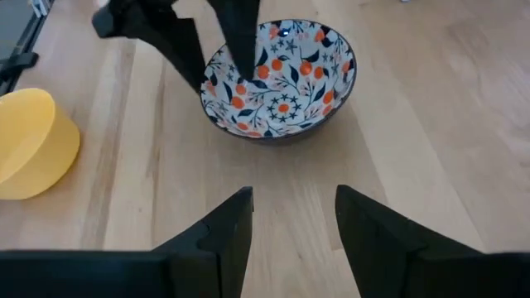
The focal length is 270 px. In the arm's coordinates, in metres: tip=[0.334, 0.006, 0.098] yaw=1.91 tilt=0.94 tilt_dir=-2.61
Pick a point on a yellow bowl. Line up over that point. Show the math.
Yellow bowl: at (48, 132)
Going straight down, the gripper lands at: (315, 246)
Gap right in the picture ≈ -0.227 m
Gap up in the picture ≈ 0.098 m
Picture right, in the arm's axes = (cos(yaw), sin(yaw)) = (cos(1.91), sin(1.91)) = (-0.333, 0.943)
Picture up, in the arm's axes = (-sin(yaw), cos(yaw)) = (-0.943, -0.333)
Move = gap right × picture right + gap up × picture up = -0.227 × (-0.333, 0.943) + 0.098 × (-0.943, -0.333) = (-0.017, -0.247) m
Goal = tip + move = (0.334, 0.006) + (-0.017, -0.247) = (0.317, -0.241) m
Length of the move = √((-0.017)² + (-0.247)²) = 0.248 m
Lined up already (within 0.02 m)? 0.248 ≥ 0.02, so no
